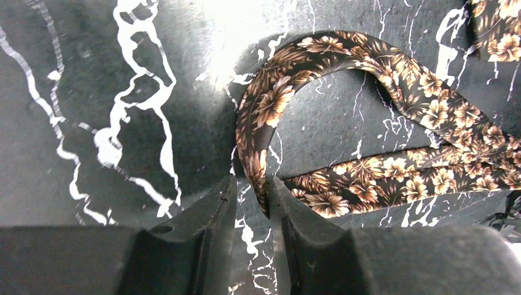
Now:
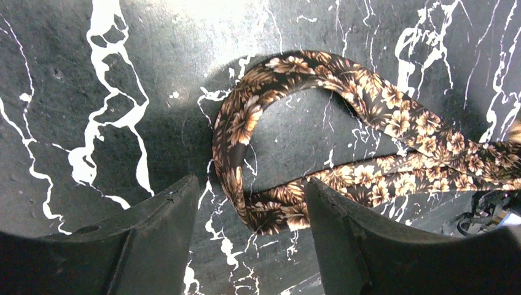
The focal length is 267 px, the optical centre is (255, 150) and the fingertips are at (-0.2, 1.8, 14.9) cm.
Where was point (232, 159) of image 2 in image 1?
[257, 141]
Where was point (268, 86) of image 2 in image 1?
[300, 66]
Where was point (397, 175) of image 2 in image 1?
[433, 170]
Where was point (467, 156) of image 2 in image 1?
[508, 152]
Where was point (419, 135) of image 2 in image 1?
[457, 128]
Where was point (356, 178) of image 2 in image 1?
[386, 171]
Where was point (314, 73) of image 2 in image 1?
[350, 54]
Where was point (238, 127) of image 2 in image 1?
[265, 108]
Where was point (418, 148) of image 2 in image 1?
[454, 142]
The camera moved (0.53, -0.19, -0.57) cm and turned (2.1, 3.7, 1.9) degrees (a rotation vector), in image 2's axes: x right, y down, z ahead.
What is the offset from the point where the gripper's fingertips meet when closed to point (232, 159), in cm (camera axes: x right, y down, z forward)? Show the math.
Same point in image 1: (257, 141)
Lens distortion: small
Without the rotation = (257, 141) rotated by (-2.1, -3.7, -1.9) degrees = (240, 151)
Disparity in x = 240 - 232 = 8 px, too small to triangulate
Depth by eye ≈ 13.1 cm
Right of the camera = (x - centre x) · depth / focal length = (232 - 255) · 13.1 / 267 = -1.1 cm
Down from the camera = (y - centre y) · depth / focal length = (159 - 150) · 13.1 / 267 = 0.4 cm
Offset = (right, down, depth) - fingertips = (-1.1, 0.4, 13.1) - (-0.2, 1.8, 14.9) = (-0.9, -1.4, -1.8) cm
Between the fingers? no
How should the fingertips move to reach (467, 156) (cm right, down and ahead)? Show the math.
Same point in image 1: (508, 152)
Lens distortion: small
Without the rotation = (508, 152) rotated by (-2.1, -3.7, -1.9) degrees = (477, 154)
Disparity in x = 477 - 467 = 10 px
Pixels from centre = 477 - 255 = 222 px
Depth = (focal length · move right - pixels from centre · move ahead) / disparity = (267 · 0.53 - 222 · (-0.57)) / 10 = (141.51 - (-126.54)) / 10 = 268.05 / 10 = 26.8 cm
Right of the camera ≈ 21.7 cm
Down from the camera ≈ 0.7 cm
Offset = (right, down, depth) - fingertips = (21.7, 0.7, 26.8) - (-0.2, 1.8, 14.9) = (21.9, -1.1, 11.9) cm
Between the fingers? no
